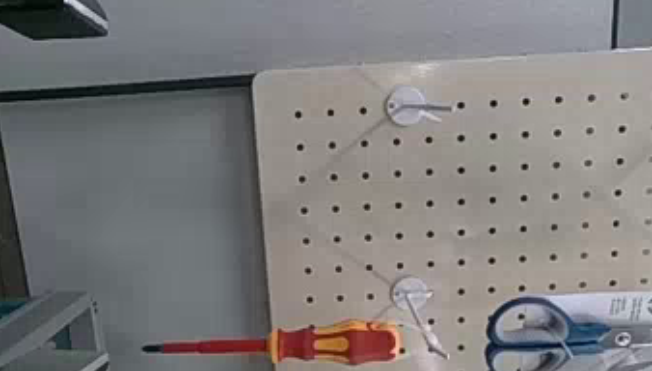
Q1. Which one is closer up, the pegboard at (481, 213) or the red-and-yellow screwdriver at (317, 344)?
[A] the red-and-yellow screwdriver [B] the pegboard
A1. [A]

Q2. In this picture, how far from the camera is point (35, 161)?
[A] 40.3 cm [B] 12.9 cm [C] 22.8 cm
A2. [A]

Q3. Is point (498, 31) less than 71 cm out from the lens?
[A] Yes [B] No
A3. [A]

